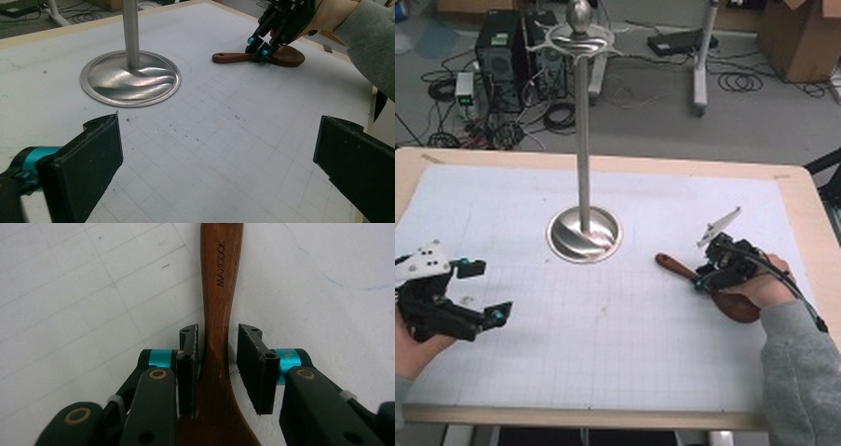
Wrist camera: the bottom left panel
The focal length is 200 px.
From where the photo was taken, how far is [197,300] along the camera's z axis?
114mm

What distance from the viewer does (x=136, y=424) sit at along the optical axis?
0.151 ft

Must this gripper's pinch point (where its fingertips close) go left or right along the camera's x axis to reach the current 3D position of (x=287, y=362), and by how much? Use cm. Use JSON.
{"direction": "right", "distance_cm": 2.4}

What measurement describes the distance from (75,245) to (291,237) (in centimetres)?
12.9

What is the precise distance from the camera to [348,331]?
0.111 metres

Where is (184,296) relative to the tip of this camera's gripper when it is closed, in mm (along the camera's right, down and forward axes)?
(-16, -28, 3)

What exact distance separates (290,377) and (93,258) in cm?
12.2

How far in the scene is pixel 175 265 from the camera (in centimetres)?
11.8

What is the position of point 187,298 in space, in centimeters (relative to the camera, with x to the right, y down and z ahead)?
(-0.6, -2.0, 11.5)

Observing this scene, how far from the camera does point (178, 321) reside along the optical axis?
11.3cm

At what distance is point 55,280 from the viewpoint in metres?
0.118

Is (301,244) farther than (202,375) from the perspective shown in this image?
Yes

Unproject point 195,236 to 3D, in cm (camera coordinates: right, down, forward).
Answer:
(-0.1, -5.8, 12.1)

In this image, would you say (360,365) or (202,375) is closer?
(202,375)

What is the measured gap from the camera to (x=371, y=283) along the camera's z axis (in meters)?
0.114

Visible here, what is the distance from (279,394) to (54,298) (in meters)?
0.132

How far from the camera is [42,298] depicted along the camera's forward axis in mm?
116

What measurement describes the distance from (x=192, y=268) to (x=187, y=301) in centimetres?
2.0

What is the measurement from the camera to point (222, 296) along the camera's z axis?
90 mm

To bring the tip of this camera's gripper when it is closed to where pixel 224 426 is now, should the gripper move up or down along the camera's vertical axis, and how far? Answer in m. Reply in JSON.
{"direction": "down", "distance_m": 0.032}

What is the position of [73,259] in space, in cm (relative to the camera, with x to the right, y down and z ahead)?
(-7.4, -4.4, 12.0)

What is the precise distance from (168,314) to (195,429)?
0.061 meters

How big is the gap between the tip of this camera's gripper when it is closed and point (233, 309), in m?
0.024

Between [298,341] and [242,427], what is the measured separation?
5.7 centimetres
